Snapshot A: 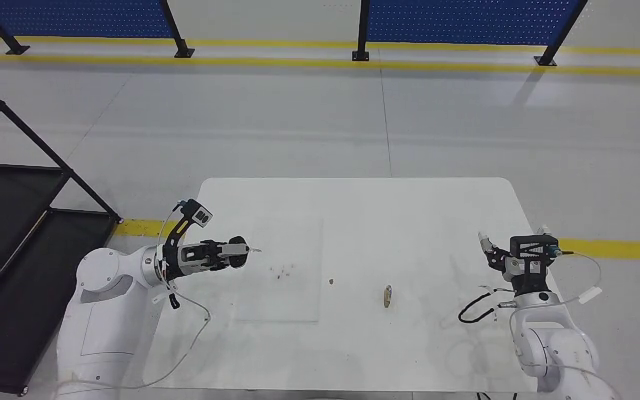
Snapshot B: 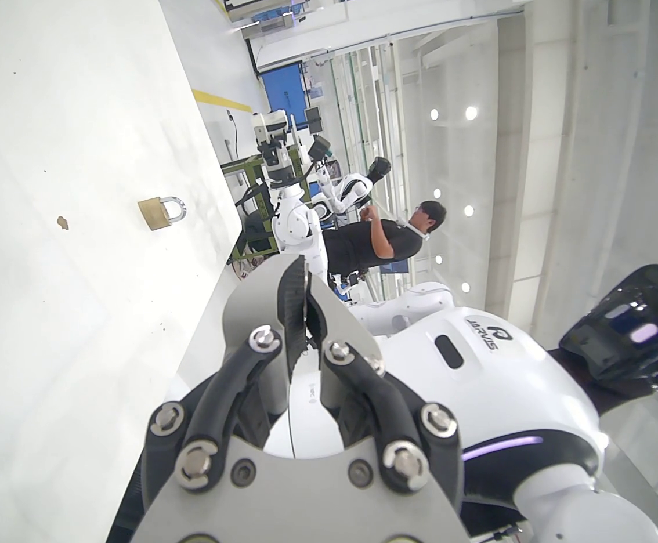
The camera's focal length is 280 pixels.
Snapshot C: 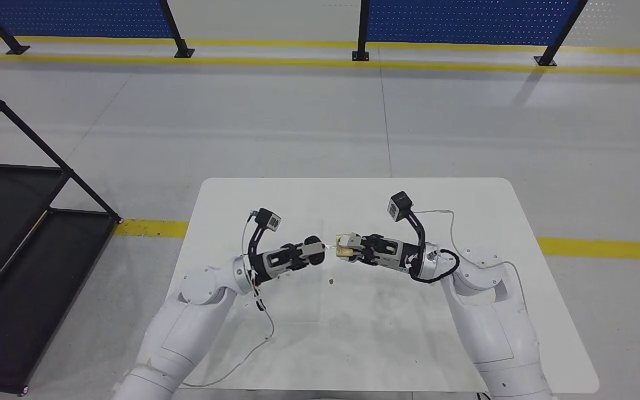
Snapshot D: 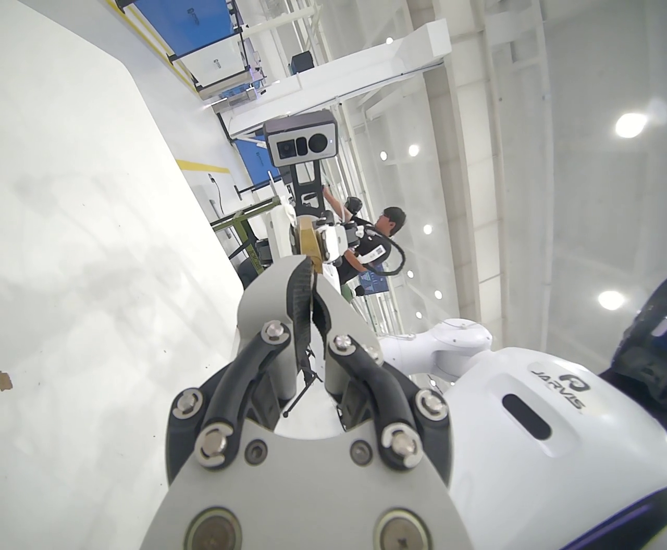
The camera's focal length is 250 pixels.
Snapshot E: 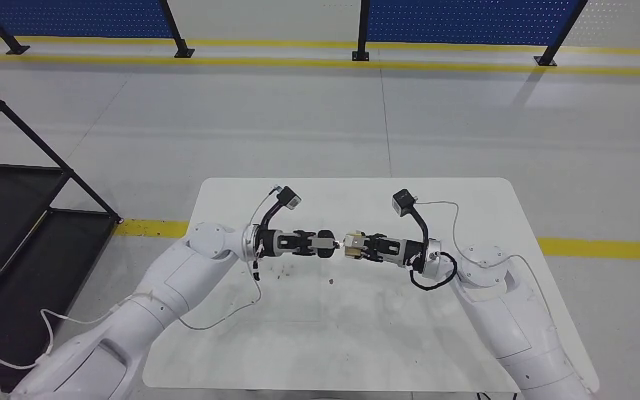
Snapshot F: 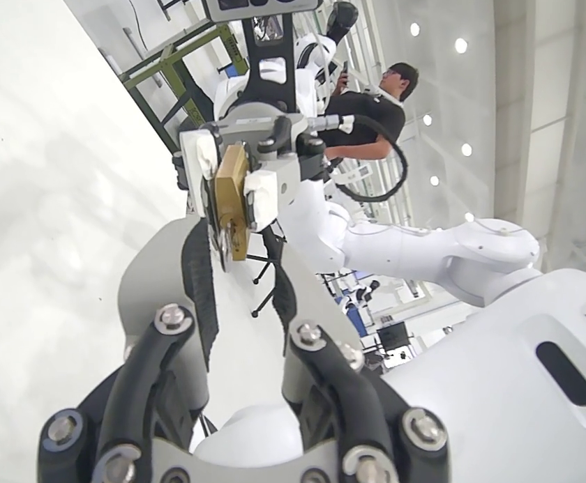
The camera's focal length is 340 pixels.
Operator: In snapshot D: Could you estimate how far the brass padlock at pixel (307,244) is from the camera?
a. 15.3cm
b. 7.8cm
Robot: a
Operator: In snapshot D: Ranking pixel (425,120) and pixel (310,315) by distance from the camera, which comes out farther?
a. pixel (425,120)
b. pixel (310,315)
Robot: a
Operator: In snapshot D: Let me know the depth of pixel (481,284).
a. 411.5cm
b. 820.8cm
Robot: a
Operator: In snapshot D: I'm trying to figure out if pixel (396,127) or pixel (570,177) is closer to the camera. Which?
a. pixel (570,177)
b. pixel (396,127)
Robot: a
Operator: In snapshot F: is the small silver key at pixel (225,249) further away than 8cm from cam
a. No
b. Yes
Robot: b
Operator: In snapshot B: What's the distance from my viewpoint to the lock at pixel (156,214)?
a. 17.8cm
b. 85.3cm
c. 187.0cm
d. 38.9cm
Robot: d
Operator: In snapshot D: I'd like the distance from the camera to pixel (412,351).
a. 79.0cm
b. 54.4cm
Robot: b
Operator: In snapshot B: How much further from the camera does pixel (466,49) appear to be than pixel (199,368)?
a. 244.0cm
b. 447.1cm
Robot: a
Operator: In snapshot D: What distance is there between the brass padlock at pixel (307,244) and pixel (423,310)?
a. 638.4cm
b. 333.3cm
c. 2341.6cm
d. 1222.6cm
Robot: a
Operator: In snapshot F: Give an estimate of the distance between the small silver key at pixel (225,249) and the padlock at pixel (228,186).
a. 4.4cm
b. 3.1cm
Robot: b
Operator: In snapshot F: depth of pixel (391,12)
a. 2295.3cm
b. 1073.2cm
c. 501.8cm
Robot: c
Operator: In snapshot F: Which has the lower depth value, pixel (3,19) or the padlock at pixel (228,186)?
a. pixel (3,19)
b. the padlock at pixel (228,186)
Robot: b
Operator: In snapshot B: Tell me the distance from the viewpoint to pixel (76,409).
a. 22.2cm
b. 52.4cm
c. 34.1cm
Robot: a
